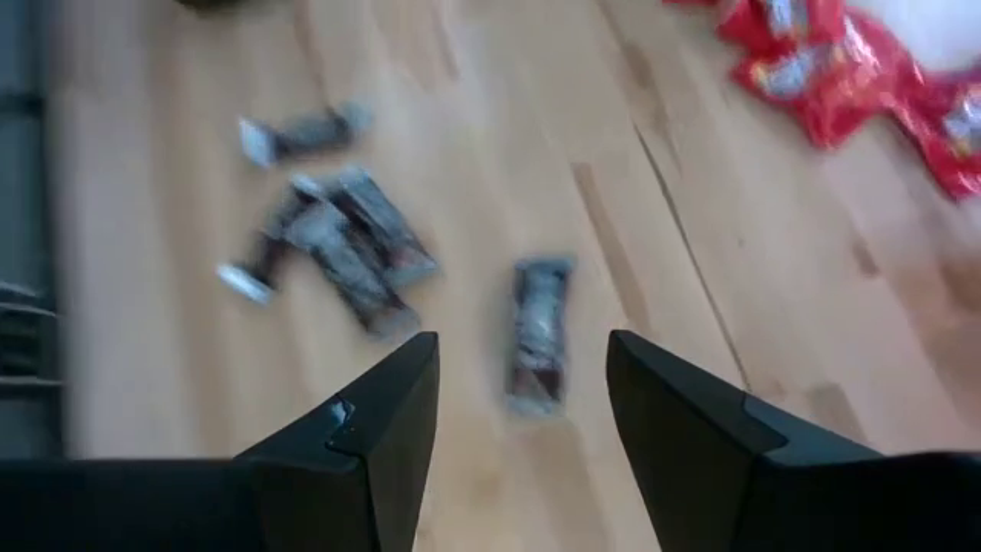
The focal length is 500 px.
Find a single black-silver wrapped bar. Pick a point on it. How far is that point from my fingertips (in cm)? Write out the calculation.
Where the fingertips would meet: at (537, 356), depth ≈ 10.9 cm
Single black-silver wrapped bar: at (537, 328), depth ≈ 25.2 cm
Forward = object depth − fingertip depth = 25.2 − 10.9 = 14.3 cm
Right of the fingertips ≈ 1.4 cm
Down from the fingertips ≈ 1.0 cm
Total distance = √(forward² + right² + down²) = √(14.3² + 1.4² + 1.0²) = 14.4 cm
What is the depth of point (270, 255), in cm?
29.1
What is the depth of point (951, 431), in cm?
23.3
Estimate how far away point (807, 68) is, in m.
0.28
